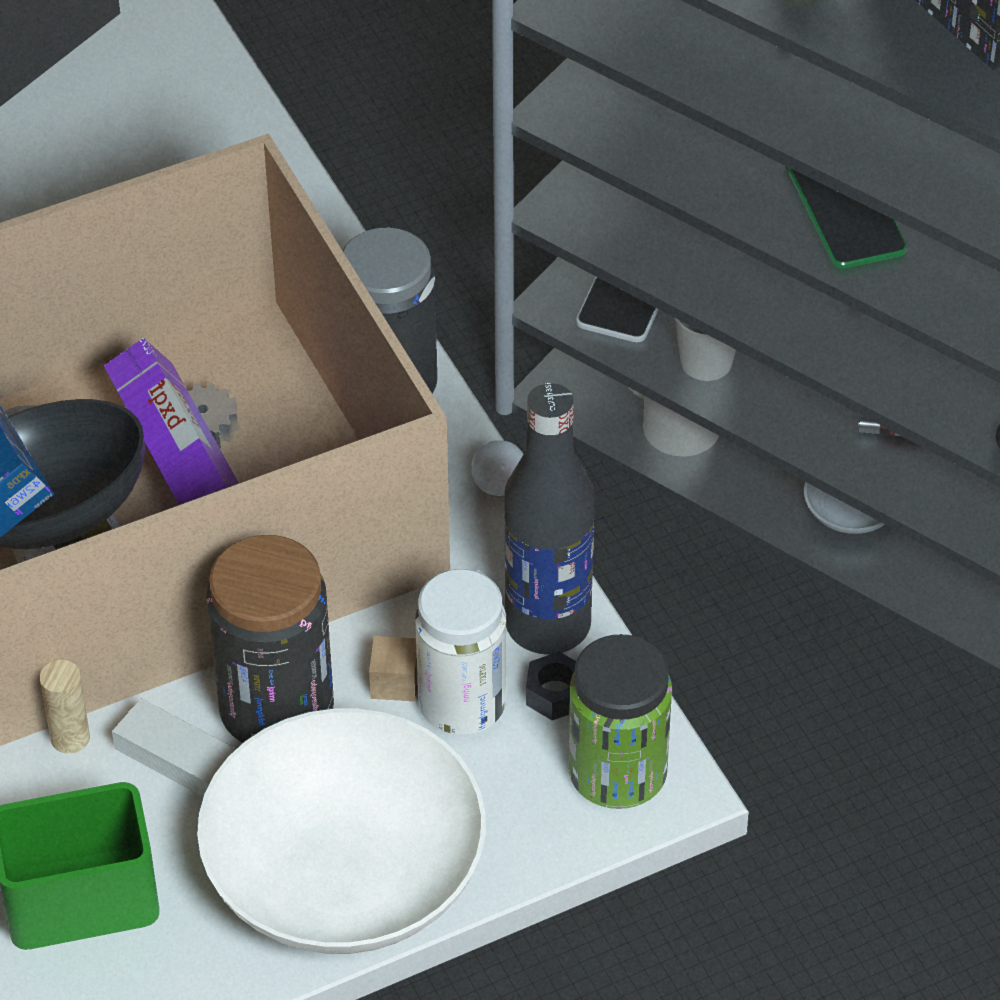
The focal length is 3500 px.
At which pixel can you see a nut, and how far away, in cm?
[547, 673], 239.4 cm

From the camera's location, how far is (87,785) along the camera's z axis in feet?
7.706

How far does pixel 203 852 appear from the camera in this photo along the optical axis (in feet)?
7.381

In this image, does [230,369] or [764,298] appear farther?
[764,298]

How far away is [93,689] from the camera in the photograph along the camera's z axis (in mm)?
2371

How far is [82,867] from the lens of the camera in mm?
2303

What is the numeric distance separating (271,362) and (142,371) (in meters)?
0.126

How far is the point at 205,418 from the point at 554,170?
114.8cm

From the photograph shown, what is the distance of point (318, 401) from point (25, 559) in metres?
0.273

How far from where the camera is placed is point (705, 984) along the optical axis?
3.322m

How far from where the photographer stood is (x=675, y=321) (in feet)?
11.679

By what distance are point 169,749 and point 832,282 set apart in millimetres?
1173

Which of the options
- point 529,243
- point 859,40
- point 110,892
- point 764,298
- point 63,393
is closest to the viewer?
point 110,892

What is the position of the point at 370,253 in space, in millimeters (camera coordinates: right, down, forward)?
(-92, -175, 2480)

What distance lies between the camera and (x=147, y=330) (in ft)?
8.484

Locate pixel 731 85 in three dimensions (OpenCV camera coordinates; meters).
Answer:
(0.217, -0.389, 3.287)

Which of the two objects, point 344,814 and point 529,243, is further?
point 529,243

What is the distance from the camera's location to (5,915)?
2.283 meters
